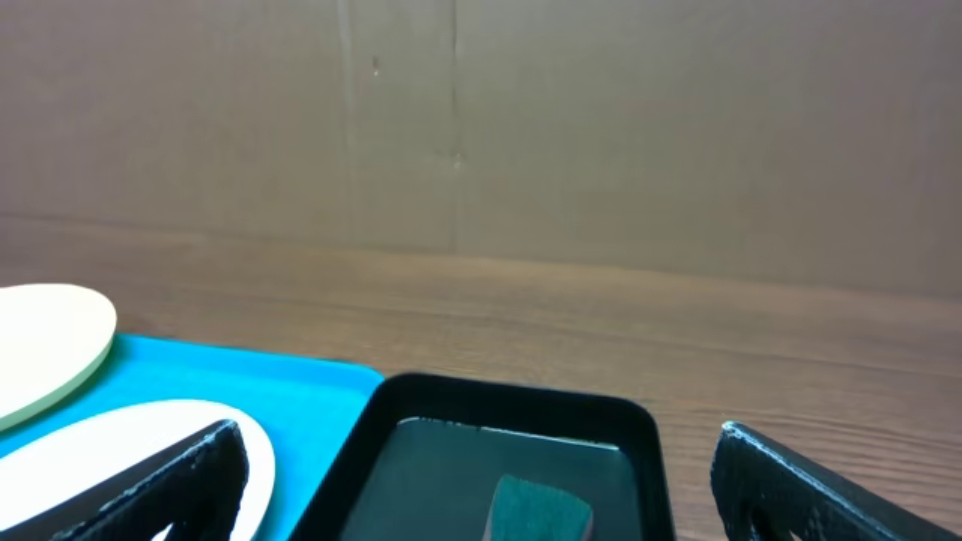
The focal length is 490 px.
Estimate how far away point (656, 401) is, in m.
0.388
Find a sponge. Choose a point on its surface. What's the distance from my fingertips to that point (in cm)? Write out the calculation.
Where the fingertips would meet: at (475, 447), depth ≈ 9.5 cm
Sponge: at (543, 510), depth ≈ 26.3 cm
Ahead = object depth − fingertip depth = 26.3 − 9.5 = 16.8 cm
Right of the fingertips ≈ 3.6 cm
Down from the fingertips ≈ 9.6 cm
Straight-line distance = √(ahead² + right² + down²) = √(16.8² + 3.6² + 9.6²) = 19.7 cm
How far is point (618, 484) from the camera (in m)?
0.309
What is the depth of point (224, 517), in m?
0.088
